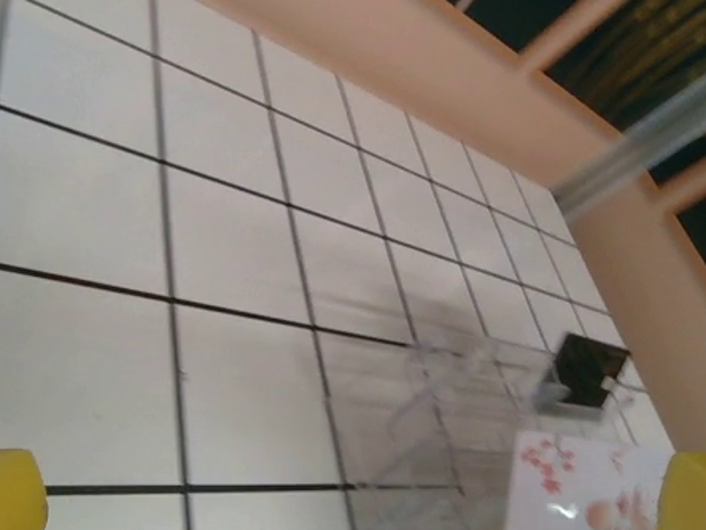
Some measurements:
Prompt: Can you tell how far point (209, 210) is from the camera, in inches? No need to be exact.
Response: 16 in

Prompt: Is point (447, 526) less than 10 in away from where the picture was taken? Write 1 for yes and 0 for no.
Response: 0

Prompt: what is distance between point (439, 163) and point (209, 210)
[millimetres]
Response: 336 mm

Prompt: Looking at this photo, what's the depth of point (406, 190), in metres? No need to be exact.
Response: 0.59 m

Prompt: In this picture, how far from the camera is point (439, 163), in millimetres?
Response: 667 mm

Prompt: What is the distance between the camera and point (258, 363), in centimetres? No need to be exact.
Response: 35 cm

